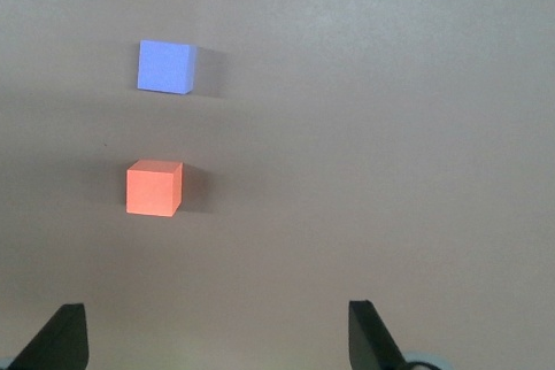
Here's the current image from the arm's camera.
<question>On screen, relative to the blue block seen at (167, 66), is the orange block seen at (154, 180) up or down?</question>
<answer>down</answer>
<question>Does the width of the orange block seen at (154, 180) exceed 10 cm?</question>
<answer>nope</answer>
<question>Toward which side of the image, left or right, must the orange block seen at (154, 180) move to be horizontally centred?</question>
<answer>right</answer>
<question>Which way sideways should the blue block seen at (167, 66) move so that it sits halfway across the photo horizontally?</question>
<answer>right</answer>
